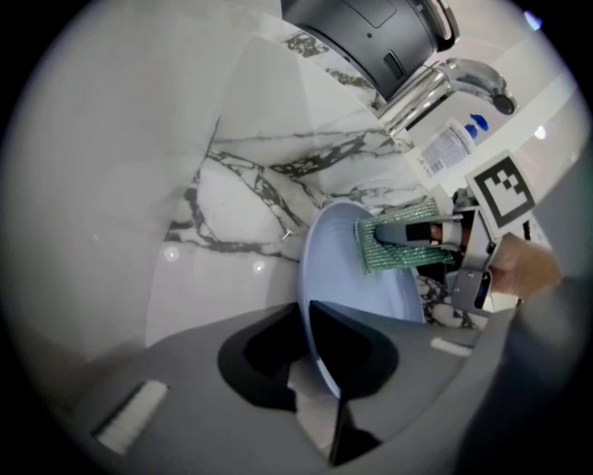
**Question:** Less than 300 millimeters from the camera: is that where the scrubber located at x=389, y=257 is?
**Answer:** yep

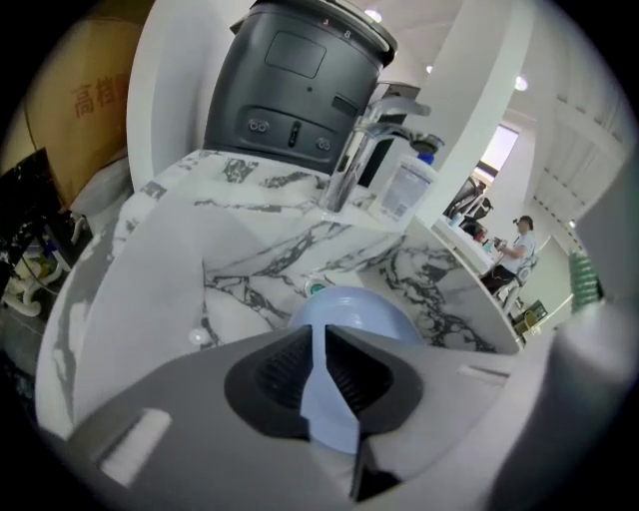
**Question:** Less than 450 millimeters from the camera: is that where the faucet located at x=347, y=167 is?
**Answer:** yep

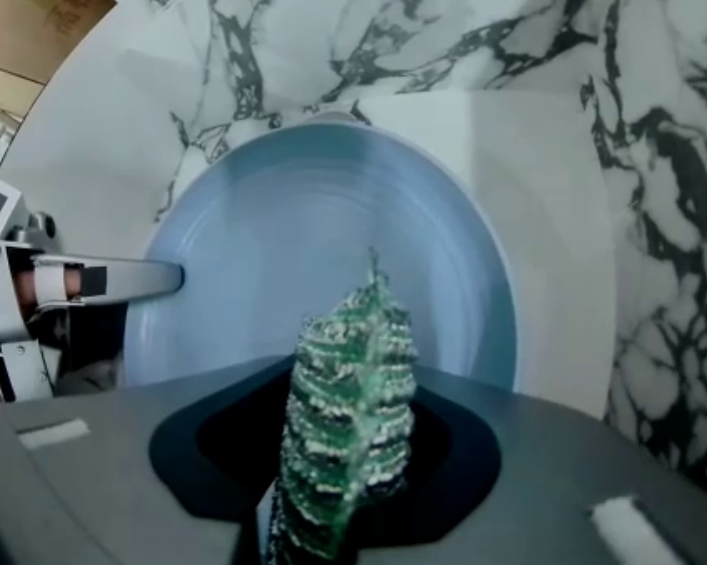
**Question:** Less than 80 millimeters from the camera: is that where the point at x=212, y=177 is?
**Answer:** nope

